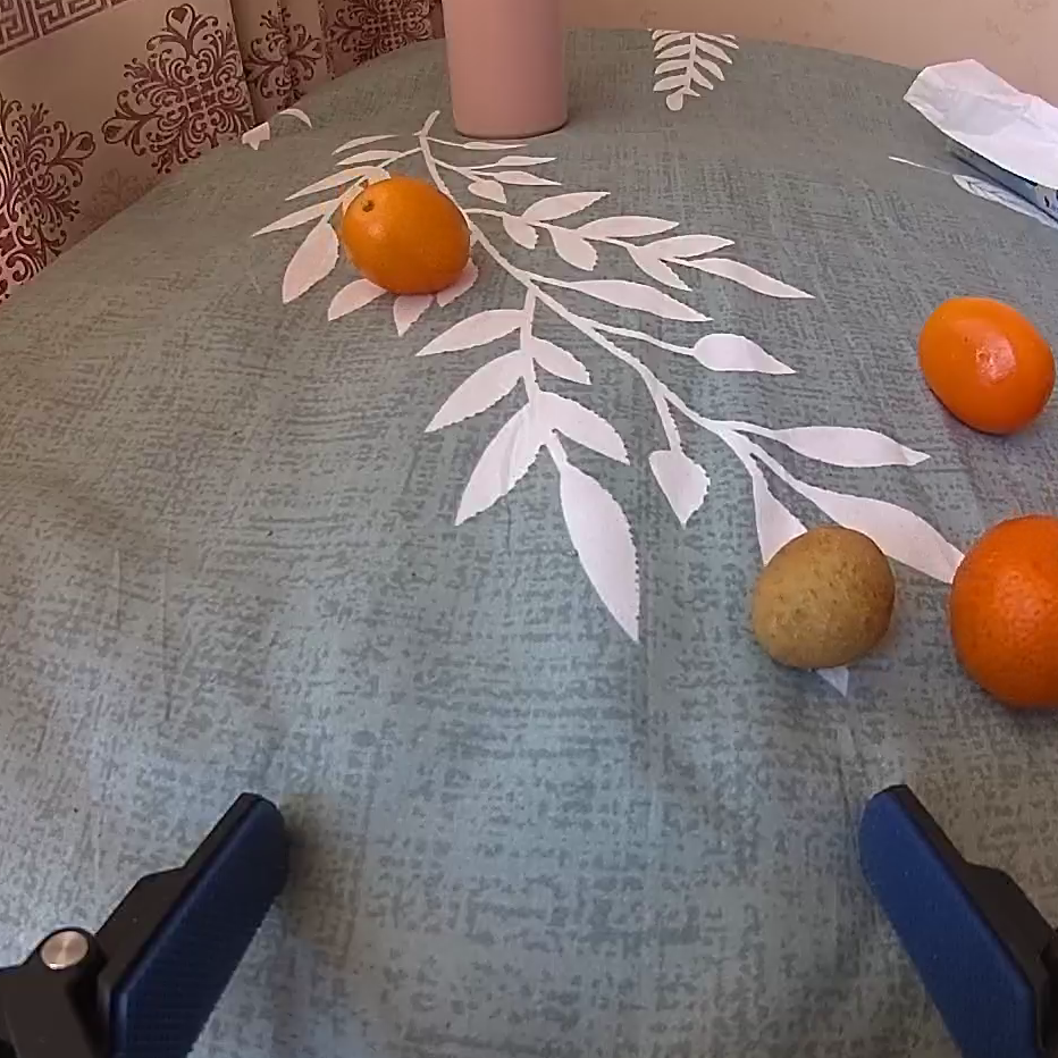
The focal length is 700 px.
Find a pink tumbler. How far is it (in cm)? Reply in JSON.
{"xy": [488, 0], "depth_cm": 25.3}
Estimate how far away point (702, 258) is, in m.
0.226
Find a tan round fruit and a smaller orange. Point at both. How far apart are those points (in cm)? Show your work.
Tan round fruit: at (822, 599), depth ≈ 11.8 cm
Smaller orange: at (406, 235), depth ≈ 19.1 cm
Gap in the image plane ≈ 14.7 cm
Depth gap = 19.1 − 11.8 = 7.3 cm
Distance = √(gap in the image plane² + depth gap²) = √(14.7² + 7.3²) = 16.4 cm
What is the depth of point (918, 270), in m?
0.230
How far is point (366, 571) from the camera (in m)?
0.144
